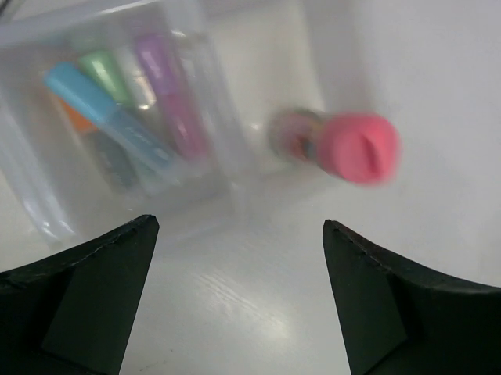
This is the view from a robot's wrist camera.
Q1. The pink marker near 355,146 is how far from the camera (cm)? Round it. Don't use digits.
A1. seventeen centimetres

Q2. How wide is the pink marker near 355,146, so I know how far to open the claw (cm)? Round it. Don't use digits.
A2. four centimetres

Q3. Based on this photo, what's the distance between the blue marker near 65,80 and the pink marker near 355,146 (cm)? Round it. Don't use digits.
A3. twenty centimetres

Q4. How far from the camera would you say the blue marker near 65,80 is (cm)? Round it. Don't use digits.
A4. twenty-one centimetres

